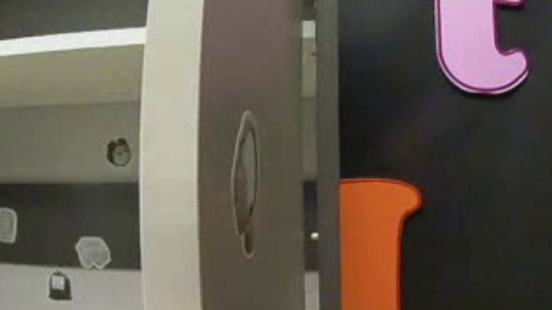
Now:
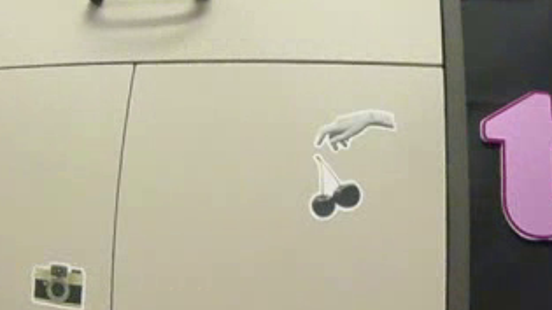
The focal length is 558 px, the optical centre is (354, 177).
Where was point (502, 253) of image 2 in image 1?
[438, 105]
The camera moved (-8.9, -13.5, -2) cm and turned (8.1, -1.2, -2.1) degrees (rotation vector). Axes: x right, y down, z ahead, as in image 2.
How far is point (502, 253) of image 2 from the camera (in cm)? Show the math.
Match in image 1: (438, 105)
Lens distortion: too large to triangulate
Depth by eye ≈ 87.7 cm
